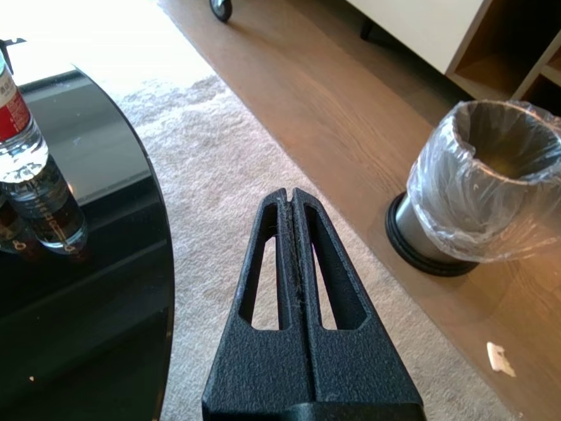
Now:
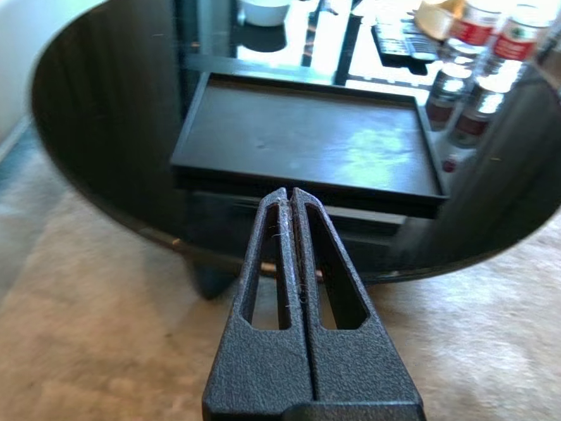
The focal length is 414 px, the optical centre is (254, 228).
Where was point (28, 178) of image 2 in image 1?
out of view
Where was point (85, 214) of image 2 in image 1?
hidden
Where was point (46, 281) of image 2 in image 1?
out of view
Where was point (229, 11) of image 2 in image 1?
out of view
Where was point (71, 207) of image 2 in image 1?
hidden
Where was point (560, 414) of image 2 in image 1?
out of view
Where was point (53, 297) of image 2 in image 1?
out of view
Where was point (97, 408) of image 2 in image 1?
out of view
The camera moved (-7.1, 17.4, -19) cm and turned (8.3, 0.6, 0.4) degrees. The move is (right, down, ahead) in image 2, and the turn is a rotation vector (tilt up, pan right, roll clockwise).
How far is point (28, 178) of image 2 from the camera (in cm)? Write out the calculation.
Match in image 1: out of view, so can't triangulate
Depth ≈ 114.0 cm
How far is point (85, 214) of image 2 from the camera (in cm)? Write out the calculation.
Match in image 1: hidden, so can't triangulate
Depth ≈ 105.9 cm
